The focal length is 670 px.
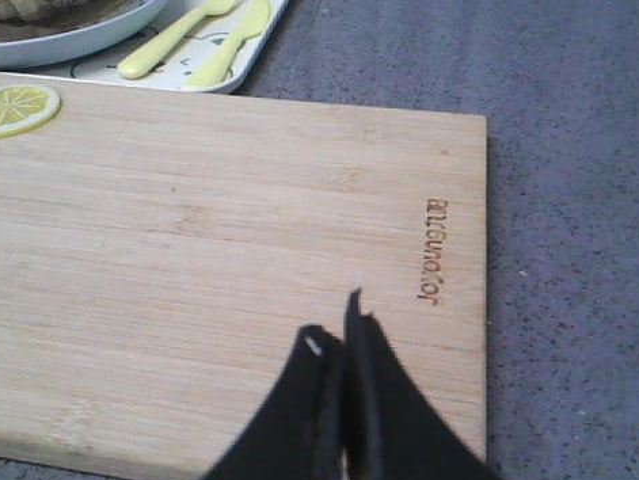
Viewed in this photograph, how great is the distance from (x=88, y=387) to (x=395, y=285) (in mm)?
128

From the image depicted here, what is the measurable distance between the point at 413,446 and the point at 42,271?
262mm

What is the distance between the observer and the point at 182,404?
0.251 metres

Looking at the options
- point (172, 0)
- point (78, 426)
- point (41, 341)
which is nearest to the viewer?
point (78, 426)

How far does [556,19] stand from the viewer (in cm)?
52.6

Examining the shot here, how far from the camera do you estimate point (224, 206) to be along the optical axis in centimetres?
33.3

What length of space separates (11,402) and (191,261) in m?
0.090

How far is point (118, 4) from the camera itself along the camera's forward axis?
1.620 ft

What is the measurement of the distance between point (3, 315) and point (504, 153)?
0.274 m

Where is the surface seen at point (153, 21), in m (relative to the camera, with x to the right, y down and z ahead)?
(-0.133, -0.175, 0.527)

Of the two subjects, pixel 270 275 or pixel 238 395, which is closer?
pixel 238 395

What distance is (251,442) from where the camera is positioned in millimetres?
80

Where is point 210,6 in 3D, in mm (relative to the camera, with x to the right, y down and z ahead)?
(-88, -189, 531)

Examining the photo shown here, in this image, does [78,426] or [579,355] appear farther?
[579,355]

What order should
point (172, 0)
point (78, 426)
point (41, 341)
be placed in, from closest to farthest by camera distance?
point (78, 426)
point (41, 341)
point (172, 0)

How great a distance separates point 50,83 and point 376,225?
24.8cm

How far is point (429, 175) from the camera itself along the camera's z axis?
347 mm

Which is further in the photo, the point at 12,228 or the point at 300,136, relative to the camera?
the point at 300,136

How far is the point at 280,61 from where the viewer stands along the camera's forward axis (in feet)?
1.577

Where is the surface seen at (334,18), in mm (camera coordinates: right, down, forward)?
(12, -181, 536)

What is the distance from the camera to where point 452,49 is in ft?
1.607

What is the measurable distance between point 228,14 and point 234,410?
378 mm

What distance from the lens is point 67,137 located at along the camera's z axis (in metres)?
0.381
